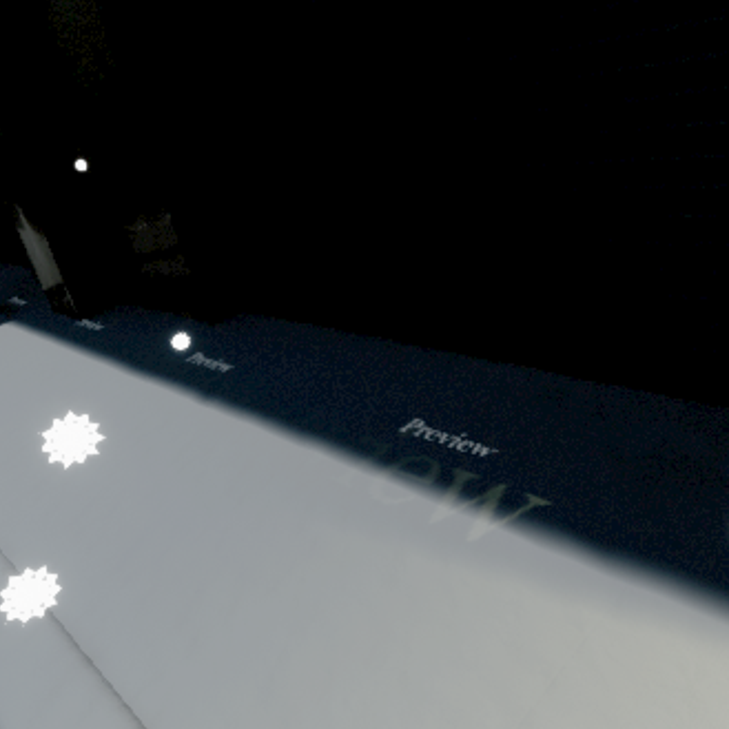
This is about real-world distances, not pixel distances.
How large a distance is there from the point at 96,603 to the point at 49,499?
47.1 inches

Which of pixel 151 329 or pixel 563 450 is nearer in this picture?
pixel 563 450

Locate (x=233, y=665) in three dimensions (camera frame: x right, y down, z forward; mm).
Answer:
(-488, 1125, 2839)

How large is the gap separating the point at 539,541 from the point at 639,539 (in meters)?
0.39

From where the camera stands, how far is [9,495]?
4.57m

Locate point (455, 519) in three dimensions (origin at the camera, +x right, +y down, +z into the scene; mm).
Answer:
(415, 679, 3249)

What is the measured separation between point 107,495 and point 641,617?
2980 millimetres

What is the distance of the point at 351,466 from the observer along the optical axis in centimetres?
386

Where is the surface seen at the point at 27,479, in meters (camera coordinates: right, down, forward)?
(-2.14, 0.71, 4.72)

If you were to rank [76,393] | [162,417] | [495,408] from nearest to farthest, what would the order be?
1. [495,408]
2. [162,417]
3. [76,393]

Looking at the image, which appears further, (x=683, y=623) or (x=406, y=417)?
(x=406, y=417)

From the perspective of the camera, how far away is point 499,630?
2.64 m

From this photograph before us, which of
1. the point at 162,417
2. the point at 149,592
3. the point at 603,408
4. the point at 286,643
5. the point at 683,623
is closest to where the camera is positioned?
the point at 683,623

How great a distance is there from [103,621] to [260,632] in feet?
2.63

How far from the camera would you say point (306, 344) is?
18.3ft

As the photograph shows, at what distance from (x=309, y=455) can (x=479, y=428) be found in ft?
3.17

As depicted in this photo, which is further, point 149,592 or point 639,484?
point 149,592

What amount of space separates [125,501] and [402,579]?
6.15ft

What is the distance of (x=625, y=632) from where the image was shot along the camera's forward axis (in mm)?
2485

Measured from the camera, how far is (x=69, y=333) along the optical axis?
7.52 metres

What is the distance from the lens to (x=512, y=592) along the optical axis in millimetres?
2763

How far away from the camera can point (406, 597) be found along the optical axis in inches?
114

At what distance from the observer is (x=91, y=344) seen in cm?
697
